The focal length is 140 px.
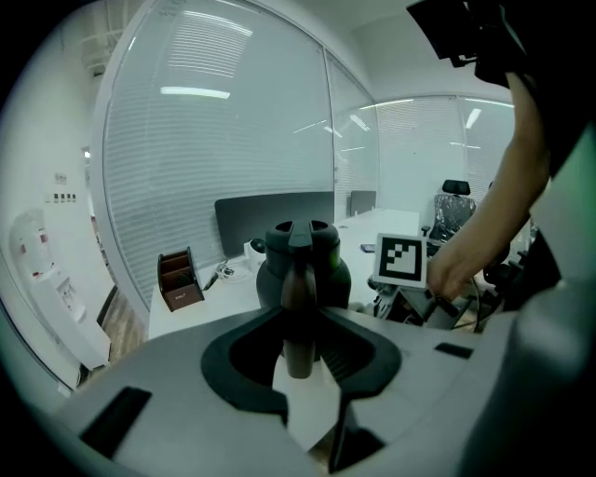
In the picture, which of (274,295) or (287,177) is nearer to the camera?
(274,295)

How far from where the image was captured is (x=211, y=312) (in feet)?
0.986

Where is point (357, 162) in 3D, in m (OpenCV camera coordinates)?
(0.546, -0.702, 1.149)

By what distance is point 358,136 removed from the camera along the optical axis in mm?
1094

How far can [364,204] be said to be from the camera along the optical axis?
1.372 metres

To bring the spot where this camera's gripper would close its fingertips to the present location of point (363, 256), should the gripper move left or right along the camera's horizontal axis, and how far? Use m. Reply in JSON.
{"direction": "right", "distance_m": 0.271}

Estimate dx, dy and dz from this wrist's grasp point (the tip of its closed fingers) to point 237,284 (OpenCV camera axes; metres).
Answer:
(-0.199, 0.092, 0.301)

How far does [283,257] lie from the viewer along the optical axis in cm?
14.2

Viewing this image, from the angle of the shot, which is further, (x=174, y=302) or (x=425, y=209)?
(x=425, y=209)

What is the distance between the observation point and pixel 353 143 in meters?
1.050

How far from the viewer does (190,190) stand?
428mm

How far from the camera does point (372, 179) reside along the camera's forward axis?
1.453m

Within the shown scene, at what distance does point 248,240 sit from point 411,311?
0.585 m

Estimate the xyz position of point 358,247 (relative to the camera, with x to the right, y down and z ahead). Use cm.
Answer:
(29.7, 4.3, 65.2)

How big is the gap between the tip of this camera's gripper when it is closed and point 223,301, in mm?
337

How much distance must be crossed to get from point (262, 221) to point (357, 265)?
0.438 metres

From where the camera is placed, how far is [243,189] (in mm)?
567

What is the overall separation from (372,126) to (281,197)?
1567 mm

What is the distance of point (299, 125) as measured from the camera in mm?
663

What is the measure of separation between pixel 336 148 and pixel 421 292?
3.551 ft

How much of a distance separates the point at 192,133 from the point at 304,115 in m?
0.618

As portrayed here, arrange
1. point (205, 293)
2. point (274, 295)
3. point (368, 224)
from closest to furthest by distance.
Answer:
1. point (274, 295)
2. point (205, 293)
3. point (368, 224)

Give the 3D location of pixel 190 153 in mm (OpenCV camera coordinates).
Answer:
(-389, -310, 390)

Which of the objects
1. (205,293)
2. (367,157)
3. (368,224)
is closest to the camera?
(205,293)

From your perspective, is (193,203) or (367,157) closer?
(193,203)

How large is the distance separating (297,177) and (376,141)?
145.3cm

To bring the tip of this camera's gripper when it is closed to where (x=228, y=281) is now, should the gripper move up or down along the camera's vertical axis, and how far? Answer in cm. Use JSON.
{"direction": "down", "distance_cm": 8.8}
